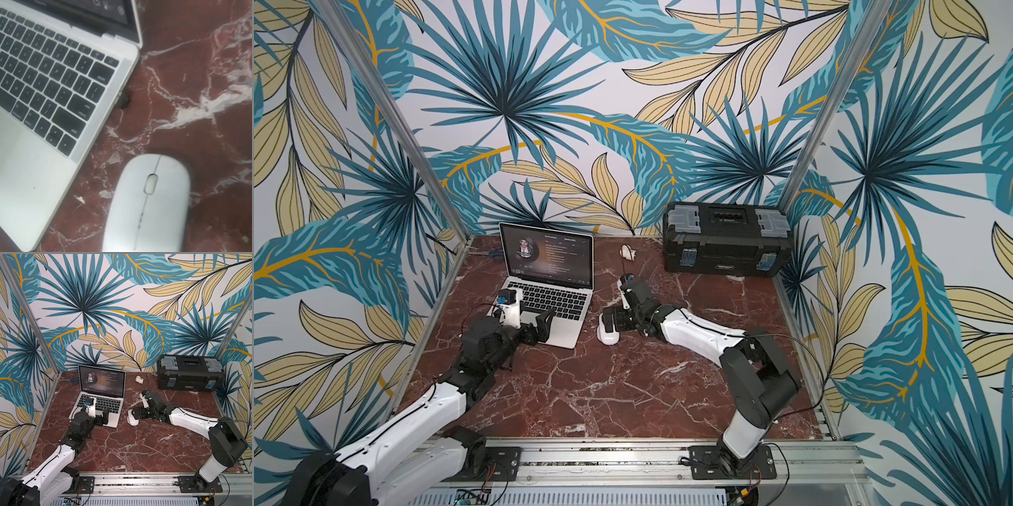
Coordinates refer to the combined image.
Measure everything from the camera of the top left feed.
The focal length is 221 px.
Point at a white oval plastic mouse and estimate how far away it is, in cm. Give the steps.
Position in the image: (147, 232)
Edge pixels: (105, 224), (183, 238)
Apparent span = sqrt((183 - 105)^2 + (238 - 224)^2) = 79 px
Actual span: about 6.0 cm
Depth = focal length * actual span / apparent span = 221 * 6.0 / 79 = 16.8 cm
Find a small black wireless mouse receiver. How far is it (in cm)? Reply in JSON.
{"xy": [124, 98], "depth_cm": 20.4}
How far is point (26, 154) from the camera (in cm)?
23.2
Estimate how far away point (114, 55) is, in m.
0.215
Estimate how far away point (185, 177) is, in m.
0.171
